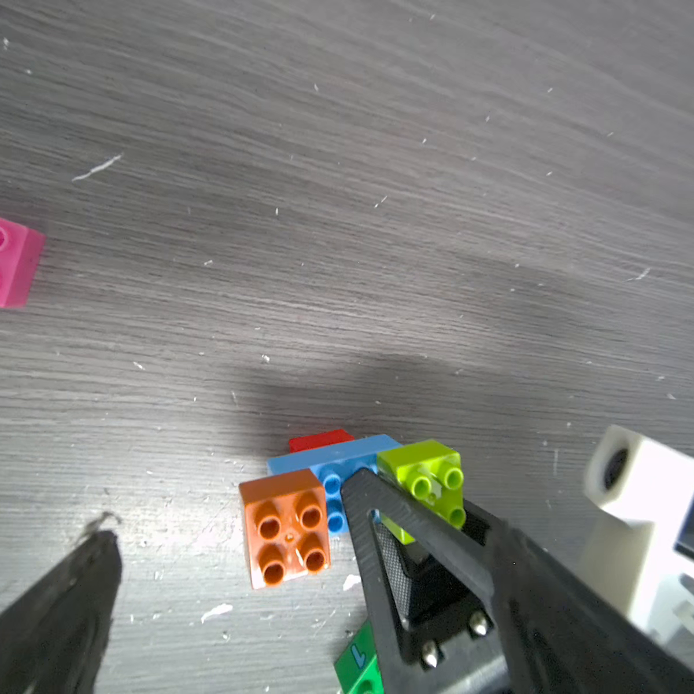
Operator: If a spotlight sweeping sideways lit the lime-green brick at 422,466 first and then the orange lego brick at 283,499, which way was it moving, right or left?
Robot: left
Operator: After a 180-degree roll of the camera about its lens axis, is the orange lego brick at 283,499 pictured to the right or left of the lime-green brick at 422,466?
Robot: right
